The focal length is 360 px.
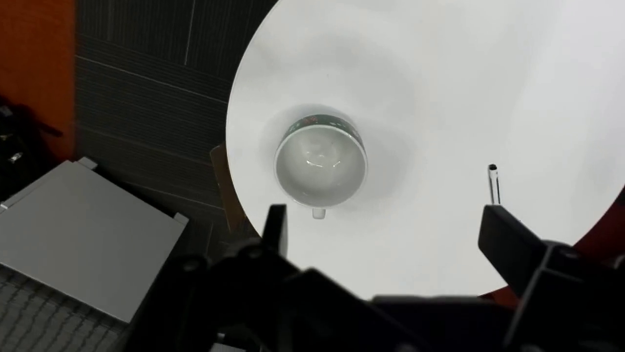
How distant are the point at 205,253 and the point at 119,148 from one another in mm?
532

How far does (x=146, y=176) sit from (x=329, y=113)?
1.061 meters

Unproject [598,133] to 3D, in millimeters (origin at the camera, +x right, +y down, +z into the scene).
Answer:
(402, -61, 508)

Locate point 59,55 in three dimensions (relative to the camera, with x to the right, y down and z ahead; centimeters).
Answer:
(-82.2, -39.3, 115.5)

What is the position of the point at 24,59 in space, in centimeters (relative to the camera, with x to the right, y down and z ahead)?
(-94.7, -38.3, 116.8)

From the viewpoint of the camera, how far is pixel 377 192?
56.0cm

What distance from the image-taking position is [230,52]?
112.0 centimetres

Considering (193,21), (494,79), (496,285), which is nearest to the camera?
(494,79)

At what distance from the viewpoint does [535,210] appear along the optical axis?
570 millimetres

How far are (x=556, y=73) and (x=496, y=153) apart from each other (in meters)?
0.126

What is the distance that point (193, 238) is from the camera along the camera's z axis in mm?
1461

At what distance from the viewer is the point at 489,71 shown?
47.2 centimetres

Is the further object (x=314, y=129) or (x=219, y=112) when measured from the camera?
(x=219, y=112)

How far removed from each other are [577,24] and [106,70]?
4.096 ft

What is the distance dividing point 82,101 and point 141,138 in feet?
0.721

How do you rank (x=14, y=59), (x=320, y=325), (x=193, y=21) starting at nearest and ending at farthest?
(x=320, y=325), (x=193, y=21), (x=14, y=59)

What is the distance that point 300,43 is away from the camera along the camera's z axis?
46.3cm

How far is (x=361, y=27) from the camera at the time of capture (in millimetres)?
452

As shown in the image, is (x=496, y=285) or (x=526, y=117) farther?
(x=496, y=285)

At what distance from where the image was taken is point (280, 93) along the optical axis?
0.493m

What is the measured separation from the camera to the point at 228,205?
1135 millimetres

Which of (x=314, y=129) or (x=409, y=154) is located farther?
(x=409, y=154)

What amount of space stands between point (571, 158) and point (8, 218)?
1.307m
